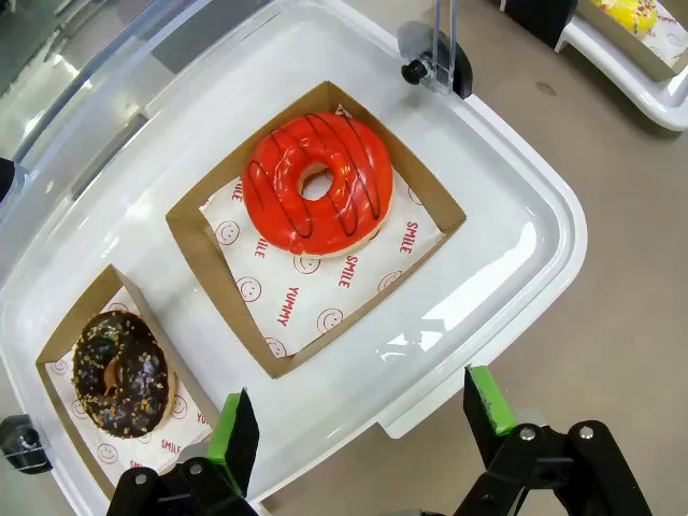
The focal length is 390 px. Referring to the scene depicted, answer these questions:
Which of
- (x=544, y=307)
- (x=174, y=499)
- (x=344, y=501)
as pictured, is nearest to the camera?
(x=174, y=499)

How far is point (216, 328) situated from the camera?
9.94 inches

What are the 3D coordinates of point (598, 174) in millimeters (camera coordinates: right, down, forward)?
(182, -63, 231)

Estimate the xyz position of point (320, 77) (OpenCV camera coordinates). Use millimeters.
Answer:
(-16, -139, 269)

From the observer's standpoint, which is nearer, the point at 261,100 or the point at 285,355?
the point at 285,355

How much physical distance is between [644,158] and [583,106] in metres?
0.063

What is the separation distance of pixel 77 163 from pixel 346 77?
236mm

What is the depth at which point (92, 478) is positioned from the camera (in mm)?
227

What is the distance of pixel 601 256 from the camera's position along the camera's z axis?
0.733 ft

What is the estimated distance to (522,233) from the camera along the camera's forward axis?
0.226 m

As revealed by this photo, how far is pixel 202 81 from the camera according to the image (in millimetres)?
280

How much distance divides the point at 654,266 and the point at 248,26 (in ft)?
1.186

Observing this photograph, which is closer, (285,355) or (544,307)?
(544,307)

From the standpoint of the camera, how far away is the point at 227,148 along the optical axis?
27.2 cm

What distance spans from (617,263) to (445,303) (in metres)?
0.128

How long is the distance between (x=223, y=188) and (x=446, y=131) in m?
0.159

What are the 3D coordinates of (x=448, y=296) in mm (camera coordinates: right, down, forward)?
(65, 20, 232)

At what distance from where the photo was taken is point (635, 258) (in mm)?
218

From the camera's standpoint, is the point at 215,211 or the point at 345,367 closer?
the point at 345,367

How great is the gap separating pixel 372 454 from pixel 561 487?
6.45 inches

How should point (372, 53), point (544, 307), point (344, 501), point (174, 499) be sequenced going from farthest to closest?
point (372, 53) → point (344, 501) → point (544, 307) → point (174, 499)

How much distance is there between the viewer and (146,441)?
242 millimetres

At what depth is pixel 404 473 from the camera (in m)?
0.225
